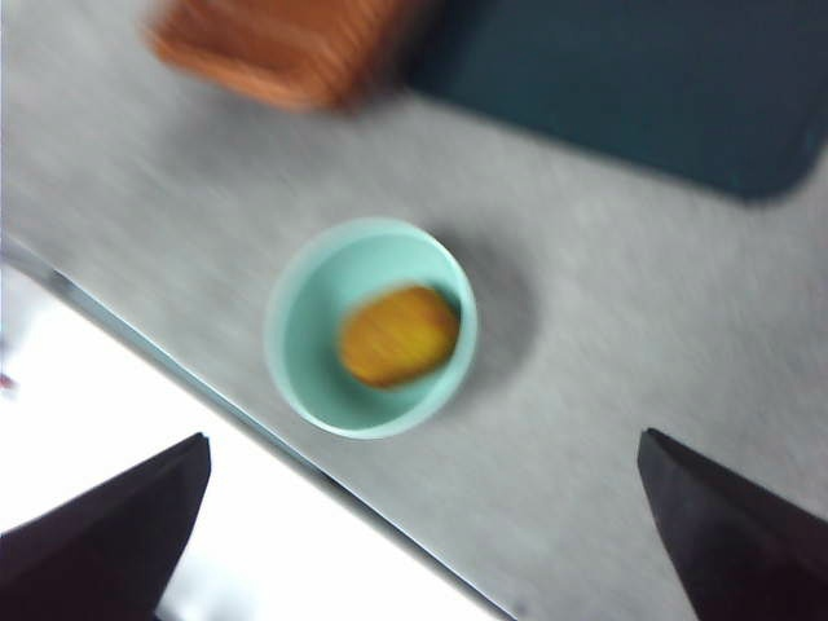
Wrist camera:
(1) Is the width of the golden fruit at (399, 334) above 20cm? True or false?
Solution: false
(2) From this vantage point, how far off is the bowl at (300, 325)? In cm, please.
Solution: 34cm
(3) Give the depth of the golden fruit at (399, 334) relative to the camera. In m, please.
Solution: 0.32m
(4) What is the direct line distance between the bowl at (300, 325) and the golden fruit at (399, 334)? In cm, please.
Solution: 7cm
